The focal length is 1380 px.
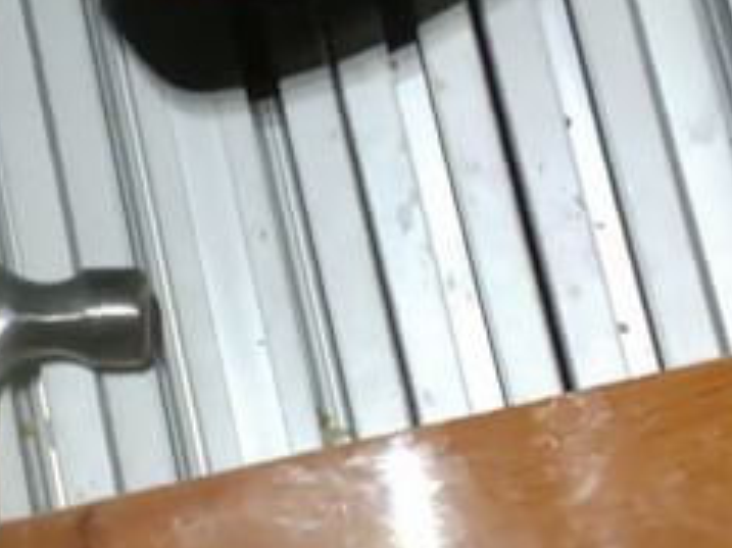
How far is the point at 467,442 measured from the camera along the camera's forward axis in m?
0.404

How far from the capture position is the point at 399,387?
1.352 ft

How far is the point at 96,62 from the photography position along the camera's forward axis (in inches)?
17.19

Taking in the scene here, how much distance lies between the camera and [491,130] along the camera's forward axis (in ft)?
1.408

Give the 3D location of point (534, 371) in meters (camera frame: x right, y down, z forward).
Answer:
(0.050, 0.029, 0.412)

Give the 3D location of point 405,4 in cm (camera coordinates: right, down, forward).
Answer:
(1.2, -8.3, 44.0)

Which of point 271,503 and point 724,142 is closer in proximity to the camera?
point 271,503

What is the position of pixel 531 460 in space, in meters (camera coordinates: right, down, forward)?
(0.048, 0.054, 0.403)

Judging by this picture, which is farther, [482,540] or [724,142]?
[724,142]

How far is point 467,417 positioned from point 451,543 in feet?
0.121

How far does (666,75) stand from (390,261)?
0.330 feet

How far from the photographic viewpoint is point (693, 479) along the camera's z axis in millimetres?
401

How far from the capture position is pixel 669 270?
1.373 feet

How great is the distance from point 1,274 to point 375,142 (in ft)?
0.394

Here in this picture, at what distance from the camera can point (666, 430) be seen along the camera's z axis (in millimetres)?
404

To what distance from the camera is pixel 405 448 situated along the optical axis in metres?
0.405

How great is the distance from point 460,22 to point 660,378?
12.5cm

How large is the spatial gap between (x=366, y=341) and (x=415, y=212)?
0.042 meters

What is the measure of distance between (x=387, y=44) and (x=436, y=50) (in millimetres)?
15

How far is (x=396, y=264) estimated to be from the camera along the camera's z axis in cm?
42.0
